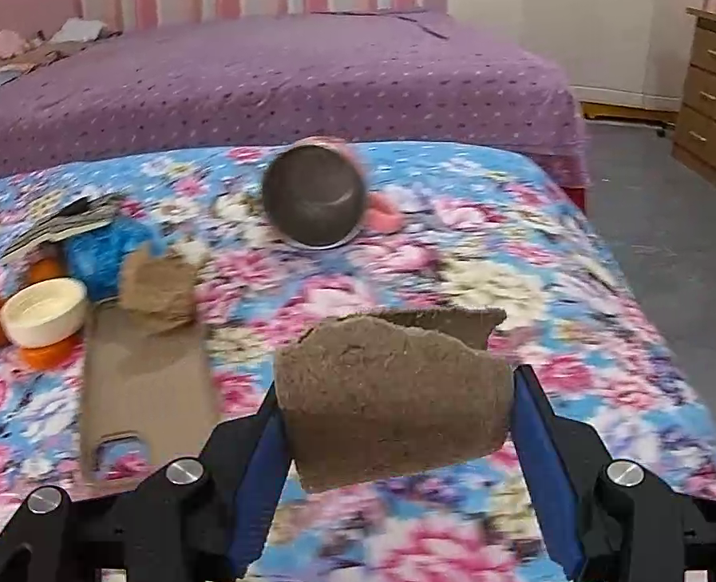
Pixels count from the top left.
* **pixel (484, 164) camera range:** 45cm
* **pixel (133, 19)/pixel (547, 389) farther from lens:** pixel (133, 19)
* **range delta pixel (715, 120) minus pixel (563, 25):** -47cm
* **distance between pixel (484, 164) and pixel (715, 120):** 191cm
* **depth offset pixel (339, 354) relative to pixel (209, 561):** 4cm
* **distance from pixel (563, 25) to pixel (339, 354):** 261cm
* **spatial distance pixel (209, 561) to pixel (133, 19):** 321cm
